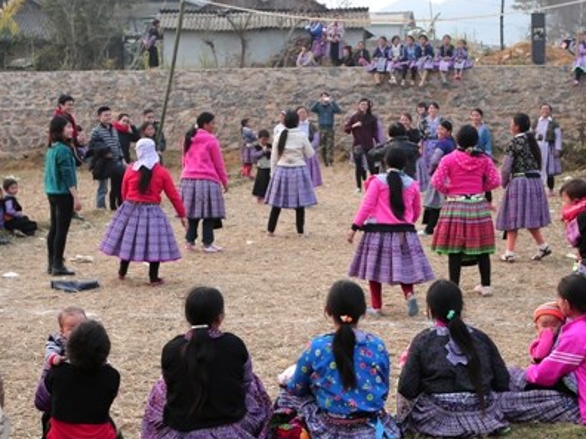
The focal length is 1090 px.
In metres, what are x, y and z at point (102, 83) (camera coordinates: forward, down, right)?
(26.38, -3.28, -4.57)

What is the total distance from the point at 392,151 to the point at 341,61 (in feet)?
60.6

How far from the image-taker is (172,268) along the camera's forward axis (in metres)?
12.4

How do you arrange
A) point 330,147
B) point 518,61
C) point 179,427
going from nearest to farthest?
point 179,427 < point 330,147 < point 518,61

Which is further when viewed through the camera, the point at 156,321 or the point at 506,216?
the point at 506,216

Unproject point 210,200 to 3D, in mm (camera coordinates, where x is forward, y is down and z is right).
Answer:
(13034, -230, -978)

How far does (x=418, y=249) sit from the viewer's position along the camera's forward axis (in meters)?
9.40

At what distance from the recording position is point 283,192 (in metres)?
14.3

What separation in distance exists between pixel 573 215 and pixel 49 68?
89.6 feet

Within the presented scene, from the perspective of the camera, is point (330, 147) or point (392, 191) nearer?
point (392, 191)

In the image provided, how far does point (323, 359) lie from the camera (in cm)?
556

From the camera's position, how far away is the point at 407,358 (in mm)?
5680

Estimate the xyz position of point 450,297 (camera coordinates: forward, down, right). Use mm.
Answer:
(5628, 408, 819)

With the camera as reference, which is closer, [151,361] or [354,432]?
[354,432]

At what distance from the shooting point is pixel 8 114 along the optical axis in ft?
87.1

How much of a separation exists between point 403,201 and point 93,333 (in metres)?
4.45

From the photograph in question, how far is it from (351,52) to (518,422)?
21.9 meters

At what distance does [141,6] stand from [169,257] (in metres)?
34.1

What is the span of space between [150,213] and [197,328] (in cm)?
578

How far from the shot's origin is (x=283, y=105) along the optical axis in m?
25.3

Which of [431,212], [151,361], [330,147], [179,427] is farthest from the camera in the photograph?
[330,147]

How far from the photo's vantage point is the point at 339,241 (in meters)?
14.2

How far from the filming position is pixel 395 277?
30.5ft
